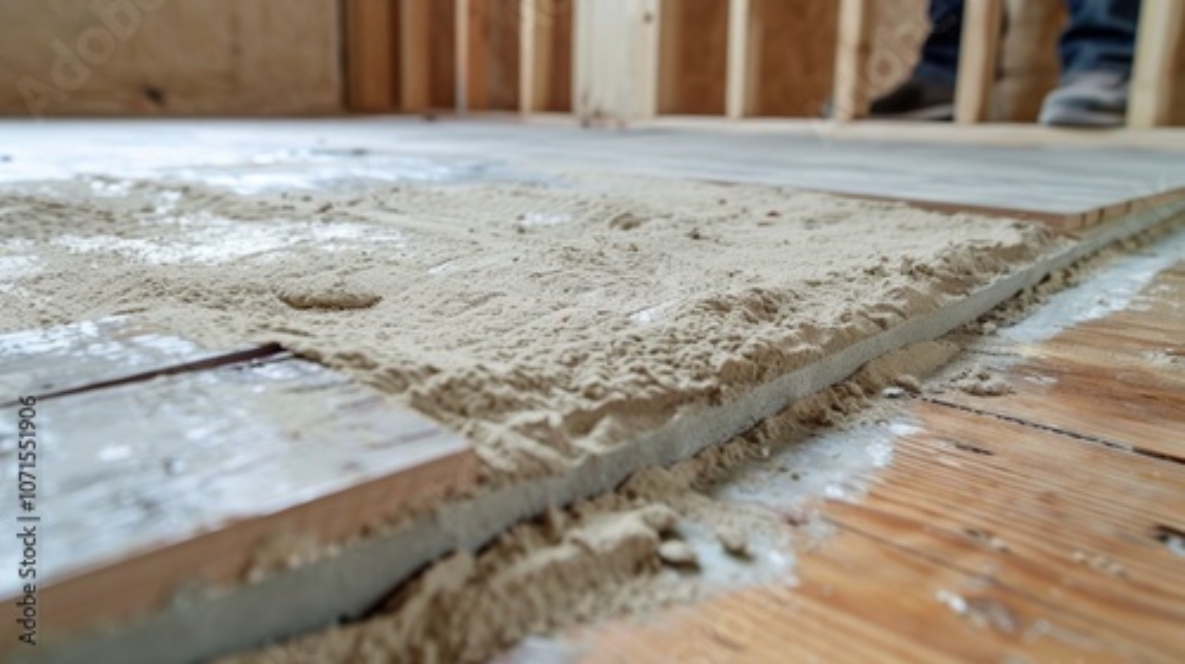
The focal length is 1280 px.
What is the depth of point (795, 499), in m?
1.29
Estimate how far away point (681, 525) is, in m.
1.26
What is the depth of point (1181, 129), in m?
2.81
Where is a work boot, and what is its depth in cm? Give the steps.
Pixel: (1089, 100)
Edge pixels: (1041, 112), (1126, 91)
Size in pixels = sqrt((1126 - 1041)^2 + (112 - 91)^2) = 88 px
Real size ≈ 20.0 cm
Depth = focal length * real size / size in pixels = 1280 * 20.0 / 88 = 290.9 cm
